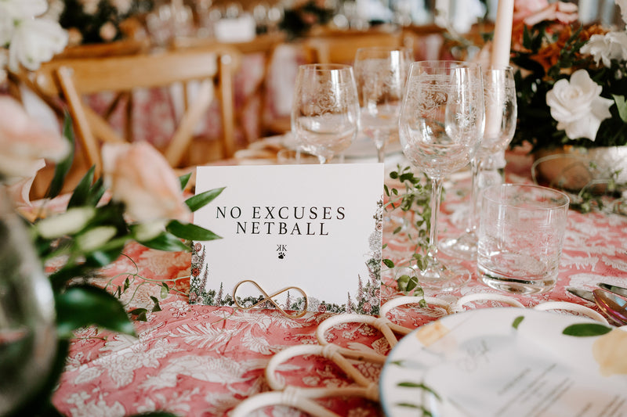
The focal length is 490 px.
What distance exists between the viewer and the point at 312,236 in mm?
607

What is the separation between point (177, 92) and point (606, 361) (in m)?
2.59

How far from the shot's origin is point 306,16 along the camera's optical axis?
4.82 m

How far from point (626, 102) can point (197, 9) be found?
5910 mm

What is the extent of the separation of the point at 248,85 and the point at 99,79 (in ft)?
4.95

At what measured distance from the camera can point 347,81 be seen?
2.42 ft

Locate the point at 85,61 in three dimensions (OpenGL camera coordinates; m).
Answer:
(-0.62, 0.40, -1.33)

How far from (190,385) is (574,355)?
0.36 meters

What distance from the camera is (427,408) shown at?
0.38 meters

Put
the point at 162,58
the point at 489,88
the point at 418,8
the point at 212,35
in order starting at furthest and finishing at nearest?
the point at 418,8
the point at 212,35
the point at 162,58
the point at 489,88

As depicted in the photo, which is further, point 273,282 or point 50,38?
point 273,282

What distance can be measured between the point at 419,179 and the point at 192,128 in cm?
100

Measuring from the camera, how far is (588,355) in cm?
45

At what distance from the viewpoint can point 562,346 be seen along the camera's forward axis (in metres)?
0.47

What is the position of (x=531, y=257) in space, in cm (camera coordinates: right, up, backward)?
(29, -6, -65)

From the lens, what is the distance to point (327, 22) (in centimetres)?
519

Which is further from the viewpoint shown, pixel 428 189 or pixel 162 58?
pixel 162 58

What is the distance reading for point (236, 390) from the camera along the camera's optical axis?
46 centimetres

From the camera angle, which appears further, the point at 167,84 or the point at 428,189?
the point at 167,84

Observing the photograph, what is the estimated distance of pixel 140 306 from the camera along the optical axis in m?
0.62

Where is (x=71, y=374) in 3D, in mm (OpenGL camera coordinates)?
(-241, -166, -490)

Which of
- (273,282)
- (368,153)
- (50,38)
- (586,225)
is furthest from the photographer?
(368,153)

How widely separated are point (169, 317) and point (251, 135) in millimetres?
2380
